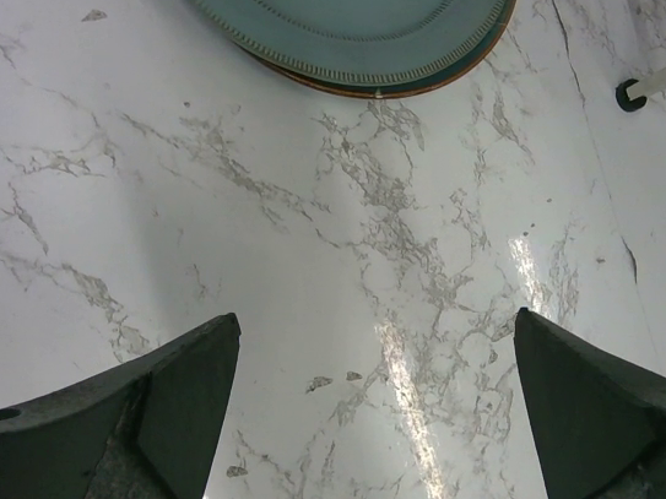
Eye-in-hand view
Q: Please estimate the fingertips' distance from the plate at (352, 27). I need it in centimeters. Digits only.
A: 19.3
